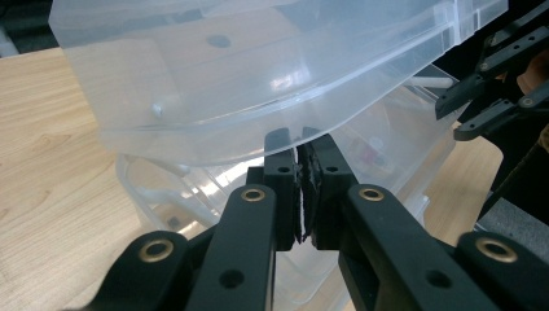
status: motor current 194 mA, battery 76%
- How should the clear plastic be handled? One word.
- Gently
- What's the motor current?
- It's 194 mA.
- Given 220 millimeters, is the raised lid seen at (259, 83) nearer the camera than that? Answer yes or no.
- Yes.
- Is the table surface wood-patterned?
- Yes, light wood grain.
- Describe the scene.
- A black gripper reaches toward a translucent plastic container on a light wood-grain table. A large clear plastic piece is tilted above the container, and another black gripper is visible at the right.
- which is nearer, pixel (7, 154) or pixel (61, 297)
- Pixel (61, 297).
